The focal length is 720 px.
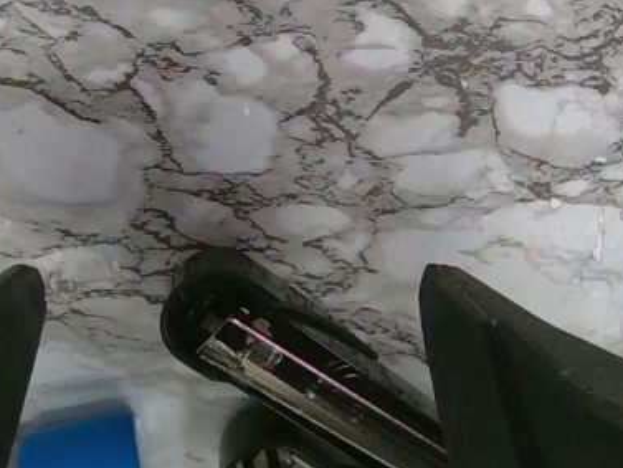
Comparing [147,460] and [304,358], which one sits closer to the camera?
[304,358]

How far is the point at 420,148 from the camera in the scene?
198 mm

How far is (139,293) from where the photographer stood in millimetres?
196

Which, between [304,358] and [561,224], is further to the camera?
[561,224]

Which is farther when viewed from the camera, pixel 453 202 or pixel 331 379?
pixel 453 202

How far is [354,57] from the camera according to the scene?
185mm

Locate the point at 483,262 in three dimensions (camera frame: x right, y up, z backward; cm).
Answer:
(5.0, -0.8, -21.5)

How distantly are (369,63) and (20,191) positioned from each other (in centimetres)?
9.6

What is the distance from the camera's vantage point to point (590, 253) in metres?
0.222

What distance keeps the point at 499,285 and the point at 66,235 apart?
4.97 inches

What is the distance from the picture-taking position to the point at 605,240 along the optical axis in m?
0.221

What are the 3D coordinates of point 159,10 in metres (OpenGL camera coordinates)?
(-0.037, 0.055, -0.170)

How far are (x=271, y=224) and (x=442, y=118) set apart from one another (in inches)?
2.15

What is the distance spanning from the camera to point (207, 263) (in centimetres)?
18.5

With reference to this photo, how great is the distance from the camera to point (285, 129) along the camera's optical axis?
0.188m

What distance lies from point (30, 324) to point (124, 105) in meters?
0.064

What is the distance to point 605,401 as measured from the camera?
0.268 ft

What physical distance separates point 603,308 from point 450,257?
56 millimetres

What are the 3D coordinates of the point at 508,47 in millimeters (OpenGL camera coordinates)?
(52, 50, -193)

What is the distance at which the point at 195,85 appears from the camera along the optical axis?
17.9 cm
